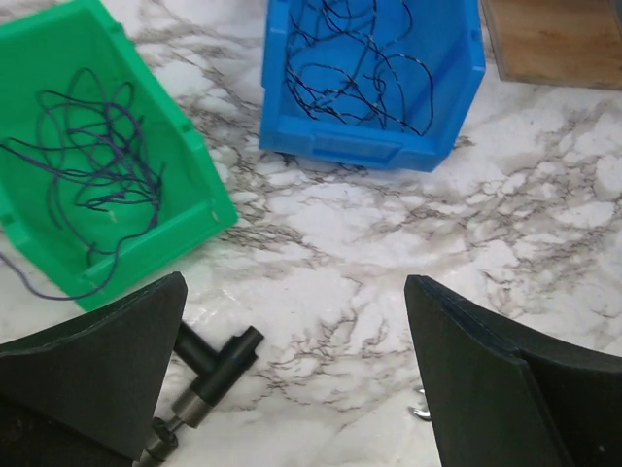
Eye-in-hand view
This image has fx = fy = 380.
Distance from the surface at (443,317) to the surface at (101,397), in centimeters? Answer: 9.1 centimeters.
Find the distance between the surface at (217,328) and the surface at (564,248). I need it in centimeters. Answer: 33.2 centimeters.
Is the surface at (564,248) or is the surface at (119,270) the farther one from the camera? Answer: The surface at (564,248).
